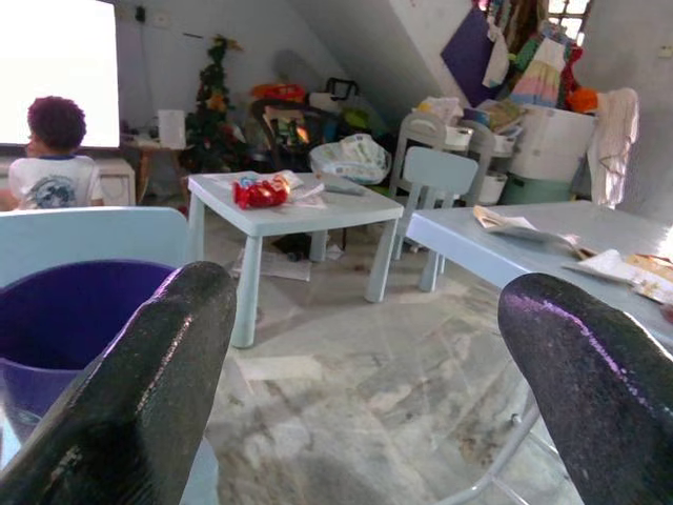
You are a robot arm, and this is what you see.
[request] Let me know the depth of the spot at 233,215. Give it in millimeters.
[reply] roughly 1320 mm
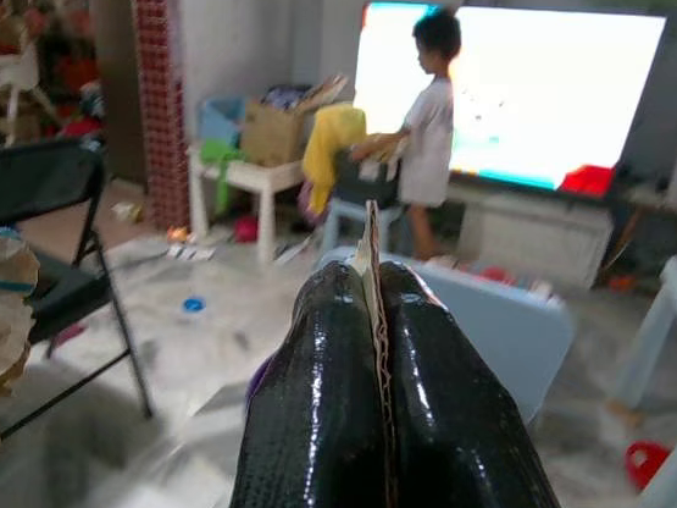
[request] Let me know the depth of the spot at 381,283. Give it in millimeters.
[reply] roughly 81 mm
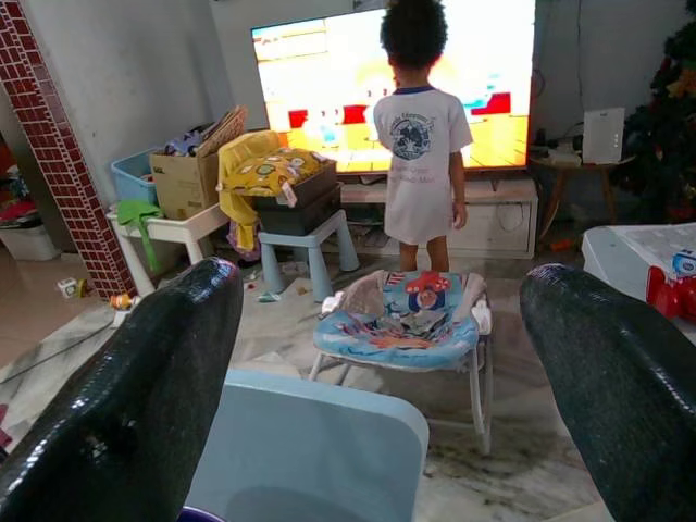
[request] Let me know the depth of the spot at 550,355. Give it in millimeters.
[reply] roughly 91 mm
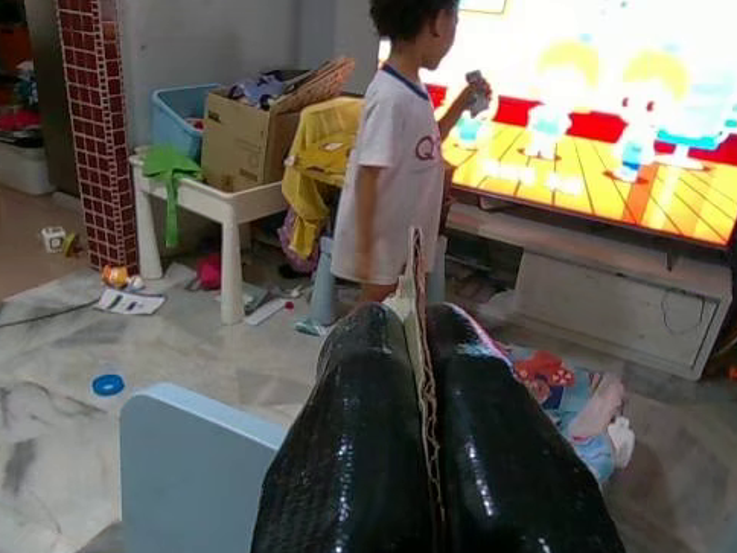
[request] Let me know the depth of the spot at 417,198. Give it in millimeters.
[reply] roughly 1287 mm
